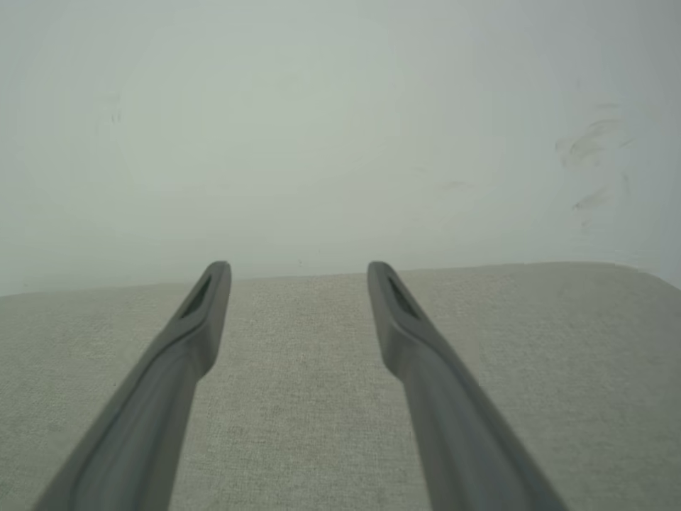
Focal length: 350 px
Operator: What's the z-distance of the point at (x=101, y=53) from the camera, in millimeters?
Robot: 491 mm.
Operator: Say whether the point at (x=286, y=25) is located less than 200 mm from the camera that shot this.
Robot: No.
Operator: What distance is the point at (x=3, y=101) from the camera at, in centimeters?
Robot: 52 cm.
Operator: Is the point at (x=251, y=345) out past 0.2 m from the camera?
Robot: Yes.
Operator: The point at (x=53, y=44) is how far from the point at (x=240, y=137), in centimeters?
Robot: 34 cm.
